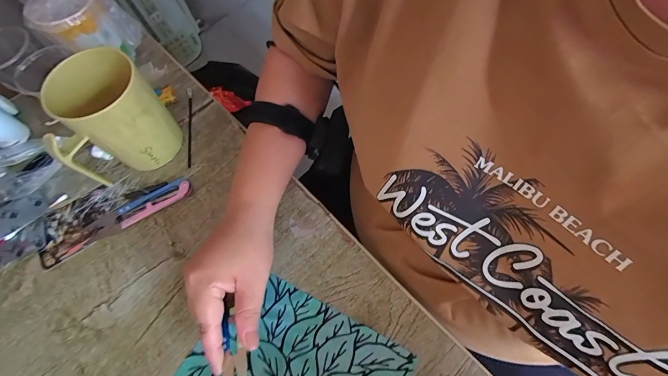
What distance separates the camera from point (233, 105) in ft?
2.990

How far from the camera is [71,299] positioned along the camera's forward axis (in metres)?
0.327

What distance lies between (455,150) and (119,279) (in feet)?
1.103

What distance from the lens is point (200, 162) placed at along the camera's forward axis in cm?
38.3

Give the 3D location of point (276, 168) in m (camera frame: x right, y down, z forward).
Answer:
(-0.055, -0.019, 0.316)

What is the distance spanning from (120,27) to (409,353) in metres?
0.483

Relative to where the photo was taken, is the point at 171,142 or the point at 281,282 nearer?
the point at 281,282

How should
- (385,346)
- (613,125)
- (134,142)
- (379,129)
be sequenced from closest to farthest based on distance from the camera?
1. (613,125)
2. (379,129)
3. (385,346)
4. (134,142)

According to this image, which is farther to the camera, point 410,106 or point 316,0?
point 316,0

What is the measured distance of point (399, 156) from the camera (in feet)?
0.725

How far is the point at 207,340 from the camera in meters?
0.261

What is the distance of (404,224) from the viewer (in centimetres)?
24.2

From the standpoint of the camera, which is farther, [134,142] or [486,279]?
[134,142]

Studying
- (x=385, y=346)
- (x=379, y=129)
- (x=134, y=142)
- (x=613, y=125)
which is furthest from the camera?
(x=134, y=142)

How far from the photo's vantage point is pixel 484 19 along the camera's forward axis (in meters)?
0.163

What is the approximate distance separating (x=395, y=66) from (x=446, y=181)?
7.9cm

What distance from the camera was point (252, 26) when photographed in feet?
5.468

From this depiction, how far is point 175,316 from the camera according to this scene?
0.315 m

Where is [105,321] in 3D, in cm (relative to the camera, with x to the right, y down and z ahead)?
(-21.7, 12.7, 31.6)

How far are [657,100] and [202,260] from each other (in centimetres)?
28.7

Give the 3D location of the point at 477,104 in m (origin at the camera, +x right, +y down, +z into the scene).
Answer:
(0.080, -0.046, 0.184)

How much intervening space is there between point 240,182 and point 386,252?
5.97 inches

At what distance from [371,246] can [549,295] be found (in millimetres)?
170
